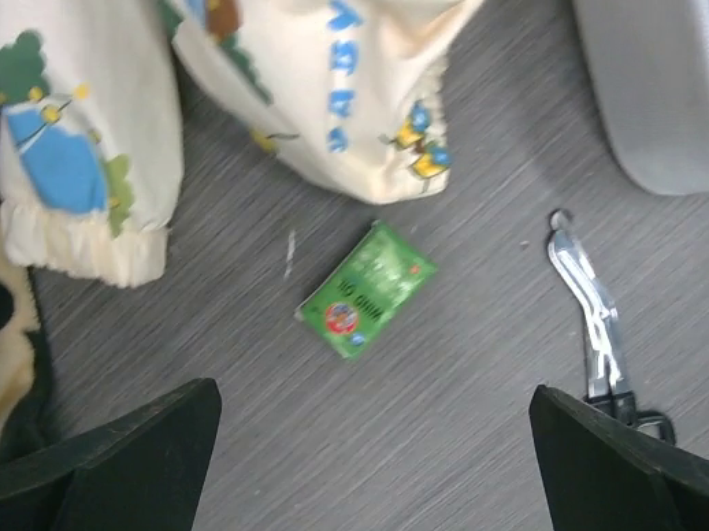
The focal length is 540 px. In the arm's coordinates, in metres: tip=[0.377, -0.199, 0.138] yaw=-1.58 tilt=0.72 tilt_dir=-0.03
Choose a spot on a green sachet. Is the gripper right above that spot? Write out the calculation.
Green sachet: at (364, 292)
Spot straight below the gripper: (371, 332)
Gap right in the picture ≈ -0.003 m
Gap up in the picture ≈ 0.019 m
Picture right, in the arm's axes = (cos(yaw), sin(yaw)) = (cos(-1.58), sin(-1.58)) = (-0.009, -1.000)
Picture up, in the arm's axes = (-sin(yaw), cos(yaw)) = (1.000, -0.009)
Move = gap right * picture right + gap up * picture up = -0.003 * (-0.009, -1.000) + 0.019 * (1.000, -0.009) = (0.019, 0.003) m
New position = tip + move = (0.377, -0.199) + (0.019, 0.003) = (0.396, -0.196) m
Distance to move = sqrt(0.019^2 + 0.003^2) = 0.019 m
Lined up (within 0.02 m)? 0.019 < 0.02, so yes
